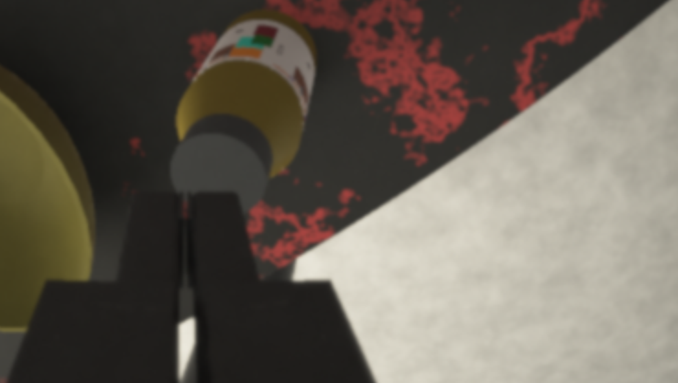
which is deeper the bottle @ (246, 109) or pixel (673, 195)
Pixel (673, 195) is the more distant one.
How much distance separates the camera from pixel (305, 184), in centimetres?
Pixel (305, 184) sits about 30 cm away.
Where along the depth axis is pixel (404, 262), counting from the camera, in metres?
The camera is 1.13 m from pixel (404, 262).
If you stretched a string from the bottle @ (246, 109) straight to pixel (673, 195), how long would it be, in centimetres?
Best guess: 107 cm.
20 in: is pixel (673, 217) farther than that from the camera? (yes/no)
yes
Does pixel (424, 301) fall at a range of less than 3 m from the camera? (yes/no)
yes
